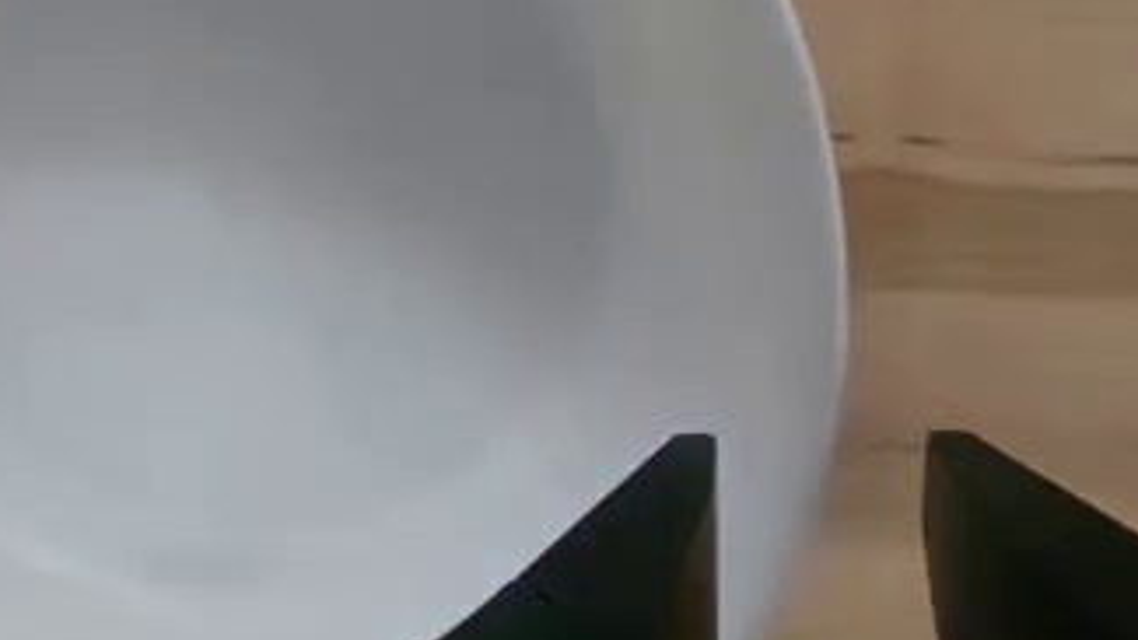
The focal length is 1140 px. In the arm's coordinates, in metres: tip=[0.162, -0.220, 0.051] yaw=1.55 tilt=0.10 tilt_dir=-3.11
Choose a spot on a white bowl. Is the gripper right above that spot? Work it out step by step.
White bowl: pixel (211, 201)
Spot straight below the gripper: (803, 309)
Error right in the image ≈ -0.088 m
Error up in the image ≈ 0.014 m
Image right, in the arm's axes = (cos(yaw), sin(yaw)) = (cos(1.55), sin(1.55)) = (0.021, 1.000)
Image up, in the arm's axes = (-sin(yaw), cos(yaw)) = (-1.000, 0.021)
Move = error right × image right + error up × image up = -0.088 × (0.021, 1.000) + 0.014 × (-1.000, 0.021) = (-0.016, -0.088) m
Target = tip + move = (0.162, -0.220) + (-0.016, -0.088) = (0.146, -0.308) m
Length of the move = √((-0.016)² + (-0.088)²) = 0.089 m
Lined up (within 0.02 m)? 0.089 ≥ 0.02, so no
